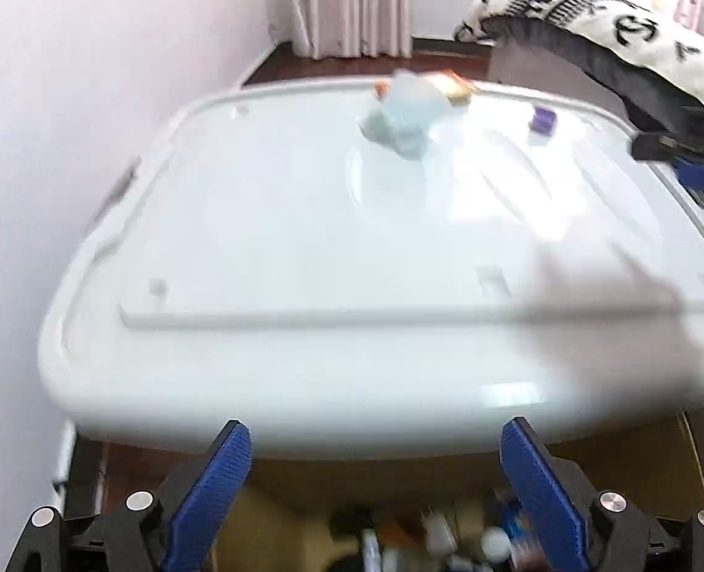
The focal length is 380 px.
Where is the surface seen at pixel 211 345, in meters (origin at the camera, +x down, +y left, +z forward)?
(0.033, 0.083, 0.208)

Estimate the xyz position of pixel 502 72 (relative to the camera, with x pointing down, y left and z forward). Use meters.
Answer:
(-0.801, -0.529, 1.146)

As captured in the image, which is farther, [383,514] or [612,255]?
[383,514]

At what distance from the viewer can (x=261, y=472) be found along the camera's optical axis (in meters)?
0.258

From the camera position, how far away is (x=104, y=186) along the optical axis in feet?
1.860

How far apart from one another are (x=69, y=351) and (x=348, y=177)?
257 mm

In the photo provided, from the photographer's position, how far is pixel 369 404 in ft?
0.583

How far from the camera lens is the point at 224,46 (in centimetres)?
104.7

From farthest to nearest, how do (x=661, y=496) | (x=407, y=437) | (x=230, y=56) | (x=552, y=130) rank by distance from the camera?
(x=230, y=56), (x=552, y=130), (x=661, y=496), (x=407, y=437)

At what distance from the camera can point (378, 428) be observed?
0.571ft

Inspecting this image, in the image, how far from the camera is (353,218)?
27.6cm

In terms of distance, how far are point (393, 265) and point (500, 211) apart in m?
0.108

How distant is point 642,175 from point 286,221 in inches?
15.93

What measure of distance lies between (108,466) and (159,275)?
45.1cm

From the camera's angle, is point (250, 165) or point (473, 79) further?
point (473, 79)

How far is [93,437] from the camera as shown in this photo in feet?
0.599

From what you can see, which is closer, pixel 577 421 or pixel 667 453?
pixel 577 421

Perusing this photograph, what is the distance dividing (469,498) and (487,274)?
1.165ft

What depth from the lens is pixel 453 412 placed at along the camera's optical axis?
0.175m

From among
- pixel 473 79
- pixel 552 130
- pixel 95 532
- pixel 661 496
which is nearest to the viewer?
pixel 95 532

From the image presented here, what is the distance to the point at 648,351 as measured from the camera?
18.9 centimetres

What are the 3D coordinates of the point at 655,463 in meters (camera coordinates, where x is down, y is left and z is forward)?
(0.146, -0.264, 0.221)

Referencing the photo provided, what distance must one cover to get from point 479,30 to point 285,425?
141.9 centimetres
